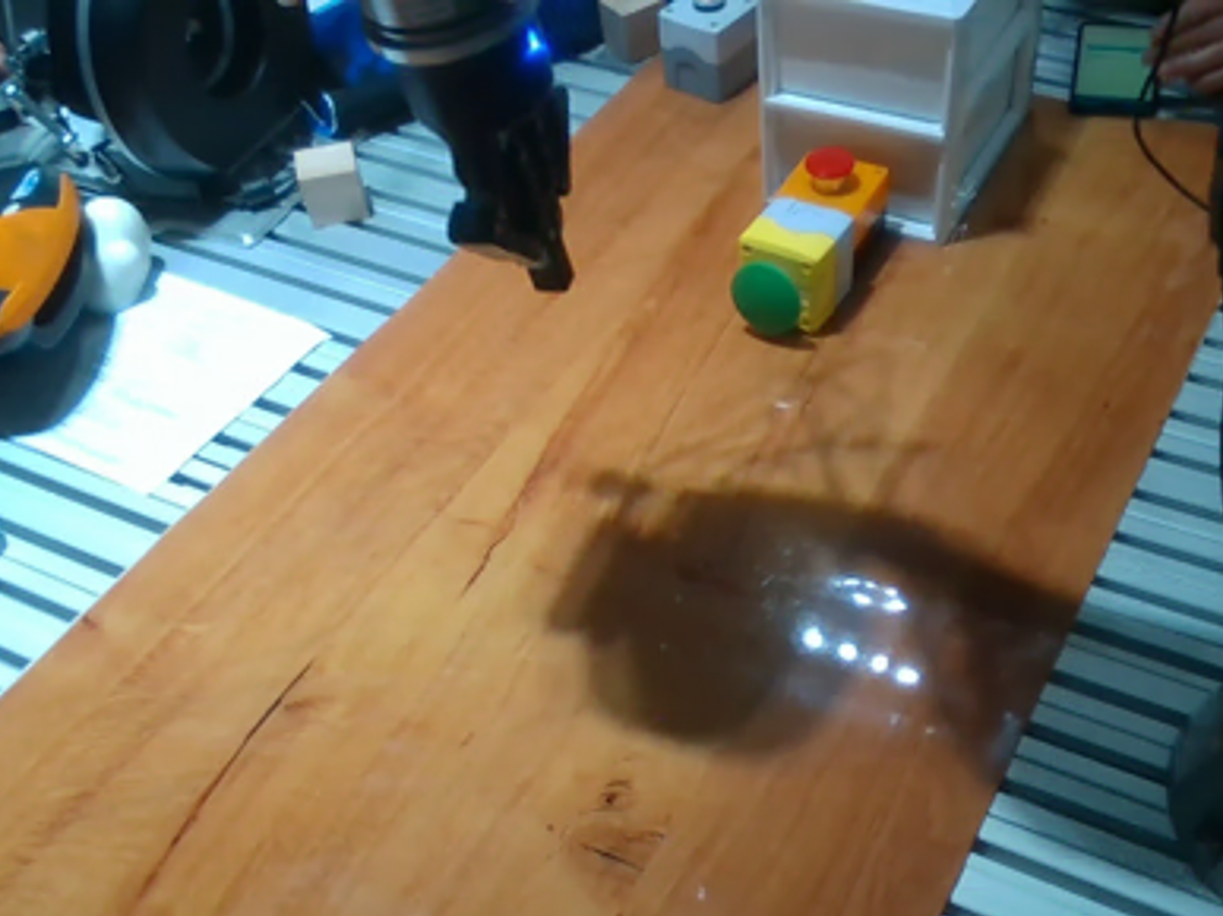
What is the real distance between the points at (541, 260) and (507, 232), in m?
0.06
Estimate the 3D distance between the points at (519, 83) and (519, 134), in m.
0.05
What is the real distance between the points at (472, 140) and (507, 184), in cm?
3.6
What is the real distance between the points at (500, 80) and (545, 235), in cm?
11.0
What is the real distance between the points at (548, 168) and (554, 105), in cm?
4.1
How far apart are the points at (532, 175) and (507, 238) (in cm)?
3.9
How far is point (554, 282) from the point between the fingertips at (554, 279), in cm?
1.7
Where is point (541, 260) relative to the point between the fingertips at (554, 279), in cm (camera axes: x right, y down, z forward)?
-0.3, -0.4, -3.4
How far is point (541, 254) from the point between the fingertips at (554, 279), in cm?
3.6
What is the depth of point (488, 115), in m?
0.72
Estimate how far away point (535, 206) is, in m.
0.78
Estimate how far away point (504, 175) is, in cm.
75.2
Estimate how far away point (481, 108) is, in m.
0.71
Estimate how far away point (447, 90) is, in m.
0.70
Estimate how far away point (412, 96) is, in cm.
72.1
